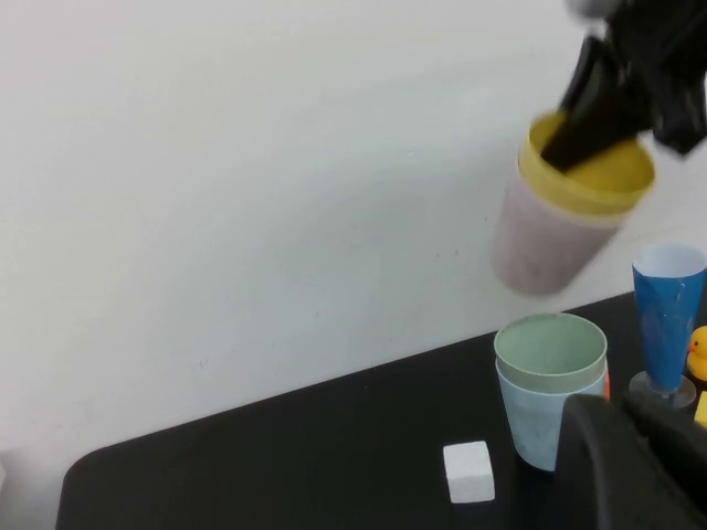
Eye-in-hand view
Do you see a yellow cup anywhere? Write 1 for yes and 0 for no. -> 1
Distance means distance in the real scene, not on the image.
What is the Euclidean distance between the spot at pixel <456, 460> and the spot at pixel <85, 470>? Round it. Tell me briefly. -> Estimated: 35 centimetres.
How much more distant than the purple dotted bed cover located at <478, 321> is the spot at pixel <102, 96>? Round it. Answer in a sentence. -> I can't find the purple dotted bed cover in this picture.
how far away is the spot at pixel <412, 448> from the camera in this shot
Round it. Answer in a sentence. -> It's about 58 centimetres away.
Depth of the blue cup located at <533, 424> from the viewer? Round it. Tell me briefly. -> 50 centimetres.
